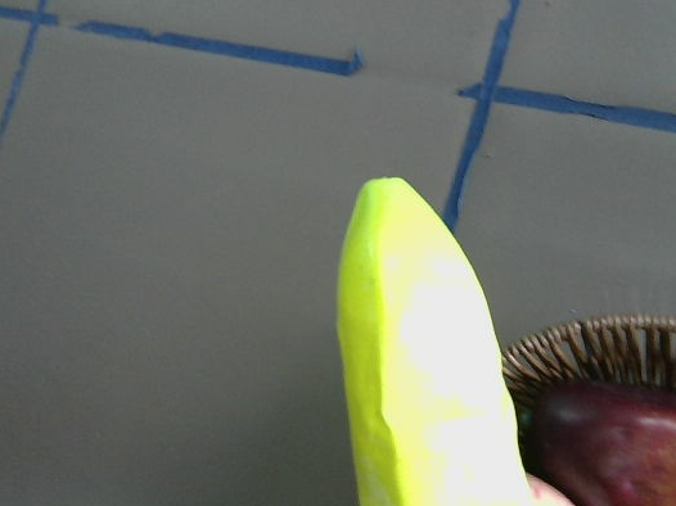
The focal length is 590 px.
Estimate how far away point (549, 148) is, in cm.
33.9
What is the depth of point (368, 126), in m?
0.38
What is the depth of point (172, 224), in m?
0.42
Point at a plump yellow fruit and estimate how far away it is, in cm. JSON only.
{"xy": [438, 471], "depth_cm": 11.1}
